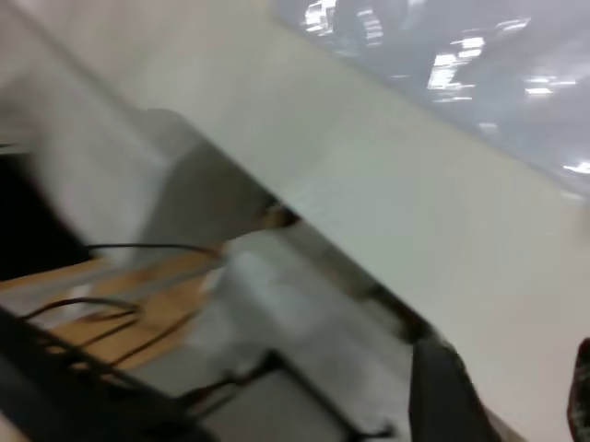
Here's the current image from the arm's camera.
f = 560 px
Q1. What's the camera depth reading for the bag at pixel (461, 64)?
A1. Estimated at 15.4 inches.

Q2. hey which is further back, the spot at (334, 398) or the spot at (490, 147)
A2. My answer is the spot at (334, 398).

Q3. Report the depth value at the spot at (535, 288).
A3. 15.7 inches or so.

Q4. Determine whether the spot at (500, 215) is located at a distance greater than 10 inches from the camera.
A4. yes

